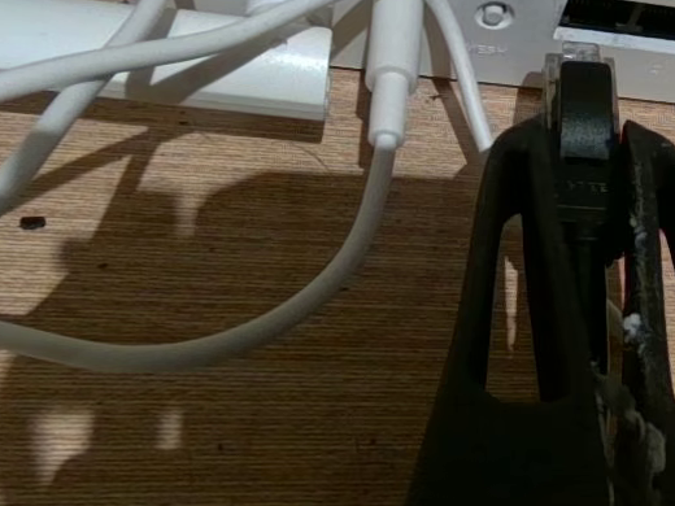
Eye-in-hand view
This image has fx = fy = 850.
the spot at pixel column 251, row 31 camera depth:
11.6 cm
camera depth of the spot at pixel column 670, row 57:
14.4 cm
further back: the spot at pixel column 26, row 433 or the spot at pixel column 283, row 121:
the spot at pixel column 283, row 121
